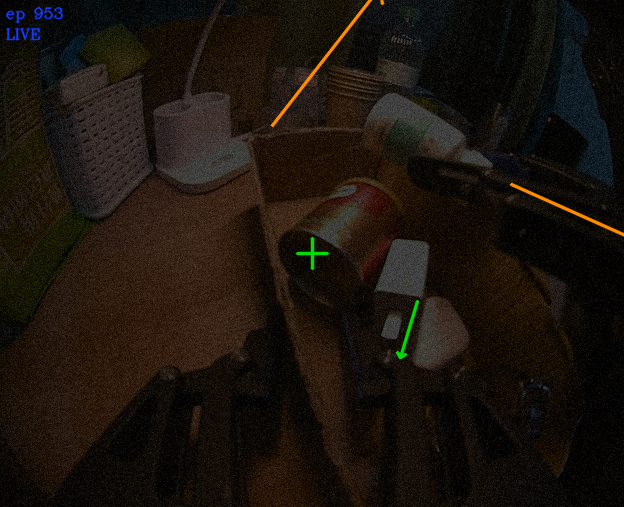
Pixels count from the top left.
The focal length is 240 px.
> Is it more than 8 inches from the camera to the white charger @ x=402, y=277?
no
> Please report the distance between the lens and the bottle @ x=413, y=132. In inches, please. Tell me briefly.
4.2 inches or so.
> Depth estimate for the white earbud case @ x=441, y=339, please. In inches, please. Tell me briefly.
Approximately 4.3 inches.
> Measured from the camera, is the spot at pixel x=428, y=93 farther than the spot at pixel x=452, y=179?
yes
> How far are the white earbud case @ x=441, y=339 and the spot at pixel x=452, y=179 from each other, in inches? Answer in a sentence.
It's about 3.2 inches.
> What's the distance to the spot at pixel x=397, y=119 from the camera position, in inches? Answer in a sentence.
The spot at pixel x=397, y=119 sits about 4.4 inches away.
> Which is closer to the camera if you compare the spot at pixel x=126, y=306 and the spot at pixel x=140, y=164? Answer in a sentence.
The spot at pixel x=126, y=306 is closest.
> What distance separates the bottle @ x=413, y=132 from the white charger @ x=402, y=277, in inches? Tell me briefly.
Around 3.0 inches.
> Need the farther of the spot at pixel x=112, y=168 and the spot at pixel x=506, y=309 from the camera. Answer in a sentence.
The more distant is the spot at pixel x=112, y=168.
